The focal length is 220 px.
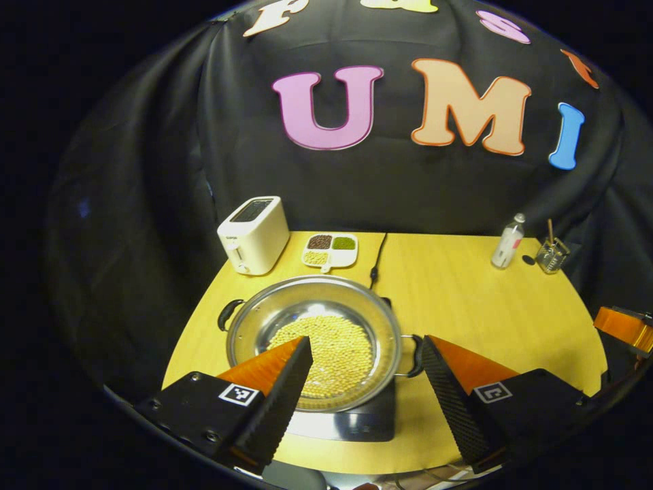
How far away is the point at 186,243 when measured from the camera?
66.4 centimetres

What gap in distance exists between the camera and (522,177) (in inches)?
16.57

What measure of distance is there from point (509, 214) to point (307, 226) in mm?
689

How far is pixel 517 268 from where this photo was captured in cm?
45.8

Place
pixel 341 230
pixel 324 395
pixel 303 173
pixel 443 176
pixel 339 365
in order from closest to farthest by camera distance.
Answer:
pixel 324 395, pixel 339 365, pixel 443 176, pixel 303 173, pixel 341 230

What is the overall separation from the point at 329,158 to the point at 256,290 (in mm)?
450

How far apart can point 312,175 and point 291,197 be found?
0.113 metres

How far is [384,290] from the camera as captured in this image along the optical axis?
491 mm

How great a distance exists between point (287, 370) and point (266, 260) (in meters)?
0.498

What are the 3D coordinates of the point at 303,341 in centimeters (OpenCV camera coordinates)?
(-1.8, 7.4, 13.4)

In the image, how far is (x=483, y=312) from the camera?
1.234ft

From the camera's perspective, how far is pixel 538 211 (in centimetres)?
46.1

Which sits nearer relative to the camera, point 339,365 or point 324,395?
point 324,395

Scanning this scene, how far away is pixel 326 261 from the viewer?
0.593 m

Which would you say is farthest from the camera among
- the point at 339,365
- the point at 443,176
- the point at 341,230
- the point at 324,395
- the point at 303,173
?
the point at 341,230

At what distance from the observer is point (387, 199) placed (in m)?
0.611

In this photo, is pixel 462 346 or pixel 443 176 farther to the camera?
pixel 443 176

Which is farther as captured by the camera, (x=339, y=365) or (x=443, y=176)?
(x=443, y=176)

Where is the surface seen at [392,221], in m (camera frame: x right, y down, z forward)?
(0.206, -0.085, 0.653)

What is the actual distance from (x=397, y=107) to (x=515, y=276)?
61.9 cm

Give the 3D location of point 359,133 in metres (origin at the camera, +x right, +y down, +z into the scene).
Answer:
(0.074, -0.335, 0.503)

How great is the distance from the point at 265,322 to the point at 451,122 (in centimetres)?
66.9

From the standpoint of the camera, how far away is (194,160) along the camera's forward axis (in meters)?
0.626
